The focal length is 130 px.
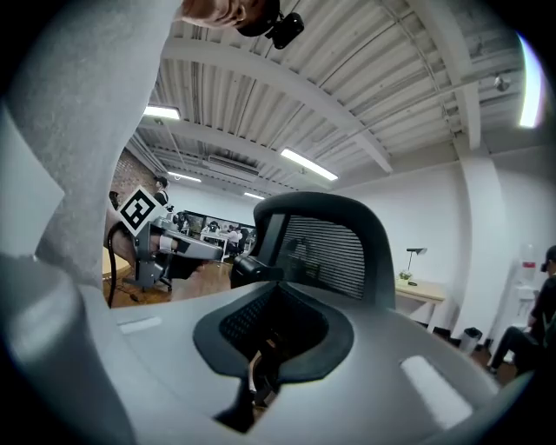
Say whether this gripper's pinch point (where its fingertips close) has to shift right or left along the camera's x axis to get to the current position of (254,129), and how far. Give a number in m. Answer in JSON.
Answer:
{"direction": "left", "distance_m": 0.425}

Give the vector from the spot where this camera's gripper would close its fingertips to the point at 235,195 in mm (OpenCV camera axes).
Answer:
(-1633, -935, 4693)

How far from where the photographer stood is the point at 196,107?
1.552 m

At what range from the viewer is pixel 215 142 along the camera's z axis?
2197 millimetres

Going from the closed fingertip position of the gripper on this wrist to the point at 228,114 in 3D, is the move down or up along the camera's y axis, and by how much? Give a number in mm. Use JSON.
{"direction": "up", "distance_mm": 1746}

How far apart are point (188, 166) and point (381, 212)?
523.3 cm

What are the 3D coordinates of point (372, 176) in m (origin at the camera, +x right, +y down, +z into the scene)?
(1.917, -0.855, 2.313)

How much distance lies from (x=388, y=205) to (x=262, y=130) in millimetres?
2672

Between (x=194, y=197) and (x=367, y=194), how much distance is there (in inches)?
206.25

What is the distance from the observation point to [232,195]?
15.571 feet

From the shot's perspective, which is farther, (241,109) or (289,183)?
(289,183)

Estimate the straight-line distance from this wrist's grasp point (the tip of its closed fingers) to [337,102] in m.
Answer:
2.096

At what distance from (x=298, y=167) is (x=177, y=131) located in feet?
8.521

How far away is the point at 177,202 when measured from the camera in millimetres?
3985

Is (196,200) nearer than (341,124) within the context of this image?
No

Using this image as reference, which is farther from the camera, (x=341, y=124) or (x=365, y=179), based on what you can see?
(x=365, y=179)

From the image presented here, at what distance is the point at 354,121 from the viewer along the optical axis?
141.8 cm

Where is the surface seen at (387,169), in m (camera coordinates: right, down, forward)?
(1.999, -0.892, 1.930)

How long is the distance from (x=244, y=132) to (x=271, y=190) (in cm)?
230.6

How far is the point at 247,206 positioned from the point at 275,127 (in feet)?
11.300

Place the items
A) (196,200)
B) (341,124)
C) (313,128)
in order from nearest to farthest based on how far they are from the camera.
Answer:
1. (341,124)
2. (313,128)
3. (196,200)

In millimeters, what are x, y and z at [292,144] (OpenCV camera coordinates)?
(257, -1443, 2372)

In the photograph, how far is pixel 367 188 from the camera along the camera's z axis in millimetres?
2471

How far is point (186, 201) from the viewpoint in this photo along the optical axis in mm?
4109

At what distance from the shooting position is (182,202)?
4.051 metres

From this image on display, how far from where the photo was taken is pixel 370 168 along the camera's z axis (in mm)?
2361

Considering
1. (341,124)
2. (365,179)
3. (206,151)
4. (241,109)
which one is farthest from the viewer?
(206,151)
